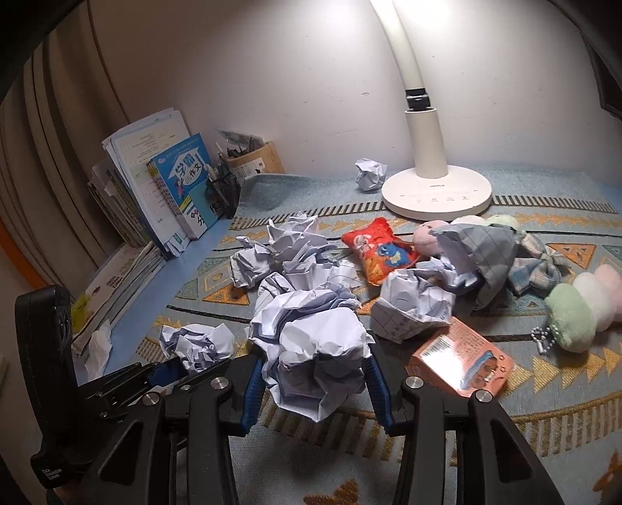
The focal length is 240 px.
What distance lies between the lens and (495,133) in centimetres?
24.0

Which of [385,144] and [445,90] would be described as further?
[385,144]

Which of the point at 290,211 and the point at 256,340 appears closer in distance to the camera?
the point at 256,340

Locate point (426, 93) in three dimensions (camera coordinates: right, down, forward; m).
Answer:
(0.143, -0.231, 0.214)

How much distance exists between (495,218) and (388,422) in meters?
0.192

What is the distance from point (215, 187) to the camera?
1.424 feet

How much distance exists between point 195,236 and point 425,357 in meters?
0.479

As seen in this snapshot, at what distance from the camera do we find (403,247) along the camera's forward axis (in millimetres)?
198

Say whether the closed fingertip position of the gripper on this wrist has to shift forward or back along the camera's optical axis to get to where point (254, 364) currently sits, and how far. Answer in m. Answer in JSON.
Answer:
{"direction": "back", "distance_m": 0.036}

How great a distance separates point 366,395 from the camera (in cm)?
13.6

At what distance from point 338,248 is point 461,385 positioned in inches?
7.58

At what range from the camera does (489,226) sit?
118 millimetres

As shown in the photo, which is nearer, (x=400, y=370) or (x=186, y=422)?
(x=186, y=422)

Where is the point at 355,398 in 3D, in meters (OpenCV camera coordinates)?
(0.027, 0.078, 0.137)

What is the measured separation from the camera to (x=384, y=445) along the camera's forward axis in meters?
0.108

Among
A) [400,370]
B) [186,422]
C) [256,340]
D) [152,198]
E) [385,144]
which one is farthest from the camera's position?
[152,198]

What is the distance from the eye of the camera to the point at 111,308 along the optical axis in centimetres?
33.4

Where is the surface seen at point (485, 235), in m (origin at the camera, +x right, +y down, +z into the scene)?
(0.103, -0.024, 0.115)

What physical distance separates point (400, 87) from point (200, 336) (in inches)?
15.88

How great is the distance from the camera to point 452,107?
249mm

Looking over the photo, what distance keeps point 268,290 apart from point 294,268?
0.093ft

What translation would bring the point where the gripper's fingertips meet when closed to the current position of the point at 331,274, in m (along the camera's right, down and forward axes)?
(0.013, -0.038, 0.058)

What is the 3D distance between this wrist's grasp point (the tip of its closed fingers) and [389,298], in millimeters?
54

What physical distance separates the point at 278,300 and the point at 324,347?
0.040m

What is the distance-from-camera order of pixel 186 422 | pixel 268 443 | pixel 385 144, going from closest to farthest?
pixel 186 422, pixel 268 443, pixel 385 144

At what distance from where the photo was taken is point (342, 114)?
32.6 centimetres

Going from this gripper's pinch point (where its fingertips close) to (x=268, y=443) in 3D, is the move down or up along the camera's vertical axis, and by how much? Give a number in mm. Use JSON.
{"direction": "down", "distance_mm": 75}
